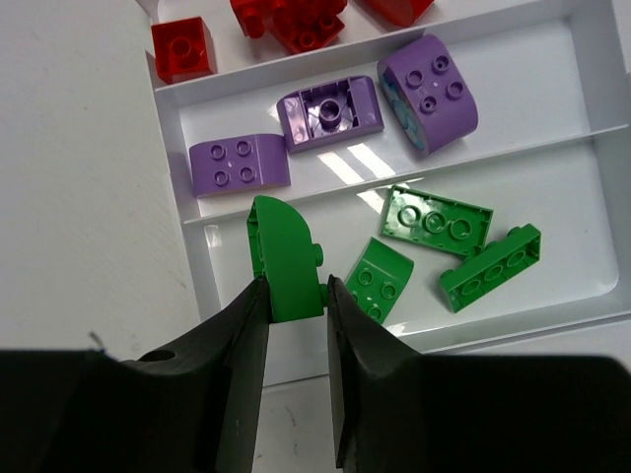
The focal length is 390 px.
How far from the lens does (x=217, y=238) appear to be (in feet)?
0.848

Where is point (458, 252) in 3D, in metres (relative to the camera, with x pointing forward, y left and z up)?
(0.238, -0.088, -0.006)

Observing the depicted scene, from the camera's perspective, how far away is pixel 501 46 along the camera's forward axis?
0.806 feet

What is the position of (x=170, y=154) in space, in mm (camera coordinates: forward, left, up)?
(227, 86, 52)

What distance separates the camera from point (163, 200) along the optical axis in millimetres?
264

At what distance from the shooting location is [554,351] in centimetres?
25.3

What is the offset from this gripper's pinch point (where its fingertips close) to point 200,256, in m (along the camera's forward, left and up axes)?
(0.092, 0.066, 0.008)

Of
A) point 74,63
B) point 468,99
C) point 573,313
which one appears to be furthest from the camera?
point 74,63

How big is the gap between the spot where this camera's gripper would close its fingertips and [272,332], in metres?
0.121

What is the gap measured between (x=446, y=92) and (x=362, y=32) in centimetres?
7.9

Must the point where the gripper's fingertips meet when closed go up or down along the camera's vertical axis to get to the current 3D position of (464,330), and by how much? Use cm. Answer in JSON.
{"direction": "down", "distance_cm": 3.9}

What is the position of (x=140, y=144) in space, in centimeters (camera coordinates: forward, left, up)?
(26.3, 12.0, 6.7)

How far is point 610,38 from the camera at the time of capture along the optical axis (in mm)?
215

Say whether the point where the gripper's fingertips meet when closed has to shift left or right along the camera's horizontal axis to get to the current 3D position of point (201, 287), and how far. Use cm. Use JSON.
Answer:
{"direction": "left", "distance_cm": 6.3}

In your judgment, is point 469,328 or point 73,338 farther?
point 73,338

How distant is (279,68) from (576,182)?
0.201m

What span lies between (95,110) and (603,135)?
331 mm

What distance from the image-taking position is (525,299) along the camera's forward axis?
9.86 inches

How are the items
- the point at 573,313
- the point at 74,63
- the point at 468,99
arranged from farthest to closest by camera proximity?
1. the point at 74,63
2. the point at 573,313
3. the point at 468,99

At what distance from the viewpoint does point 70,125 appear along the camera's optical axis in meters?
0.265

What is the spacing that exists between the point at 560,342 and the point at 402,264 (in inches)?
4.74

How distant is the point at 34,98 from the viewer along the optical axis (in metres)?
0.265

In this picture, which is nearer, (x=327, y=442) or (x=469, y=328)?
(x=469, y=328)

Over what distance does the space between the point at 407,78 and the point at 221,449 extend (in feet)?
0.652

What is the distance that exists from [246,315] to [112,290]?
0.682 ft

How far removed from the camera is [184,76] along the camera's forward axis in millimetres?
239

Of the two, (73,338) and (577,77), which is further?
(73,338)
